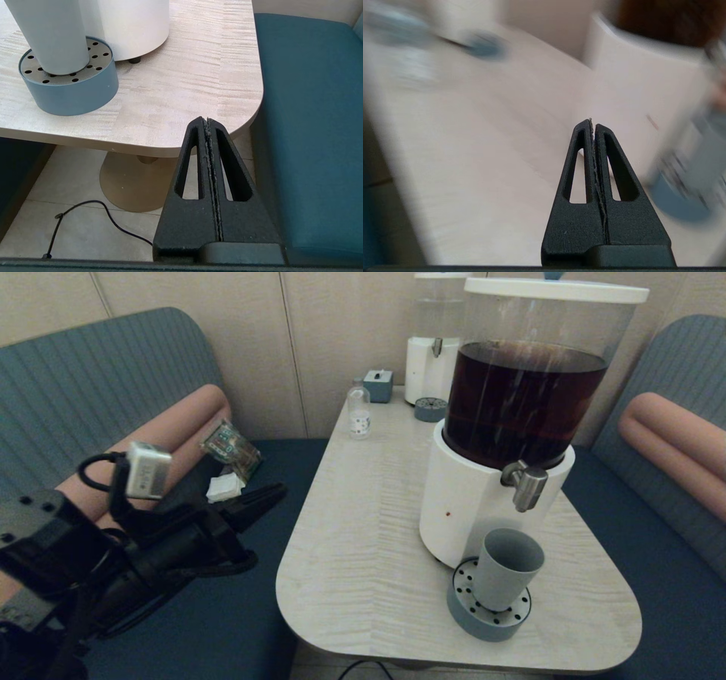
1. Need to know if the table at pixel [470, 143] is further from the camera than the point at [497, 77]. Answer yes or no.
no
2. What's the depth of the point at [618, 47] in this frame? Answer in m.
0.359 m
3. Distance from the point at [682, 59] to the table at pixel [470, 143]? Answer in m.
0.406 m
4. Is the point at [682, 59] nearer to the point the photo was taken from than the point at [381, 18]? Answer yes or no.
yes
